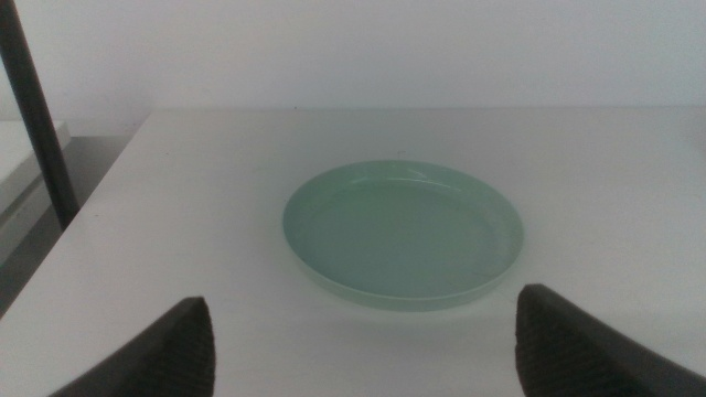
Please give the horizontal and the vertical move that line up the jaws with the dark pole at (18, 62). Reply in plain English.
243 mm to the left and 35 mm up to line up with the dark pole.
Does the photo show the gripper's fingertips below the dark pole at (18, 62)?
Yes.
